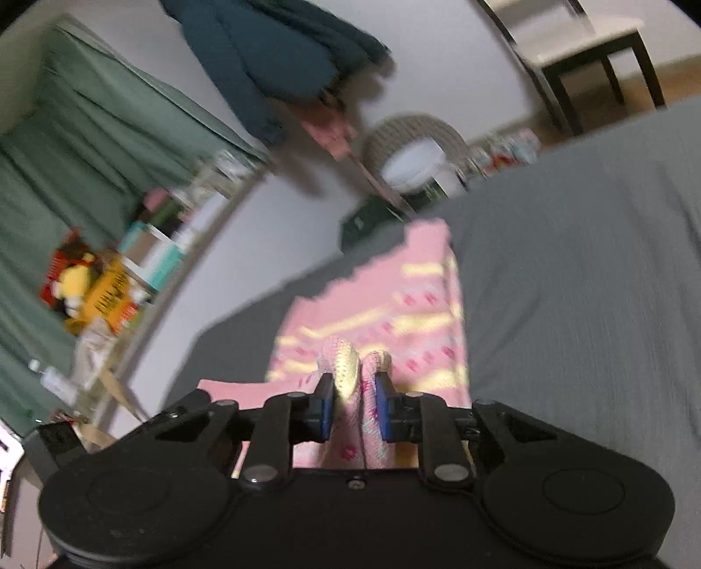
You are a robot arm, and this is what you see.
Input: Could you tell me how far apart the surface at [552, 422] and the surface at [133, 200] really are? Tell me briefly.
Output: ~1680 mm
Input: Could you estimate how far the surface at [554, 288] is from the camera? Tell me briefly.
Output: 191 mm from the camera.
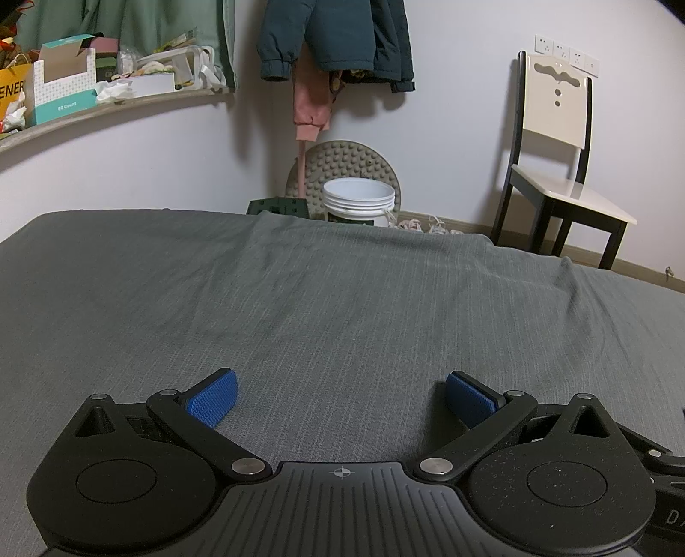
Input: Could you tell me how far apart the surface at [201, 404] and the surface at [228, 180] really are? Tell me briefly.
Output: ~1040 mm
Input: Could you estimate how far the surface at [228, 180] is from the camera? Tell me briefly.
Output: 990 mm from the camera.
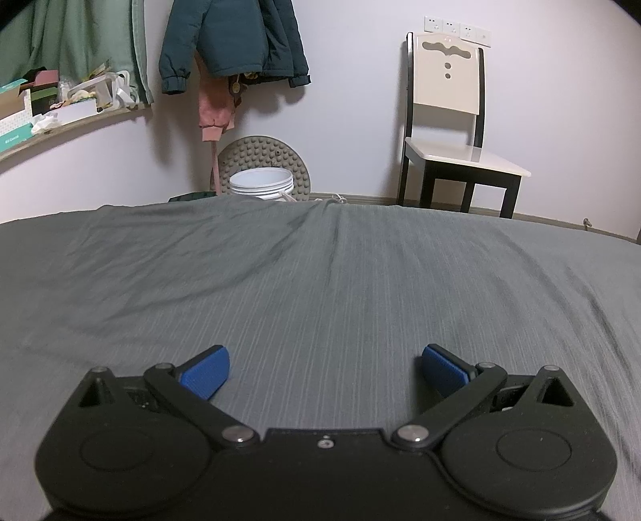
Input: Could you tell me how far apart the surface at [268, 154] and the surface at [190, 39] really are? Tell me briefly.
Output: ~701 mm
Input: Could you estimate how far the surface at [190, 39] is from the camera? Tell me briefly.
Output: 598 mm from the camera.
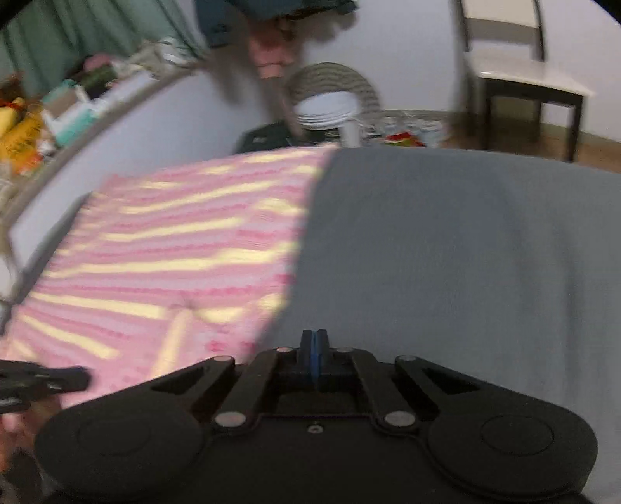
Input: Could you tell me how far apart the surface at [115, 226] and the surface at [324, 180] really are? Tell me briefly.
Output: ~328 mm
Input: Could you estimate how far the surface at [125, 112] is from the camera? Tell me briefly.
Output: 666 mm from the camera.
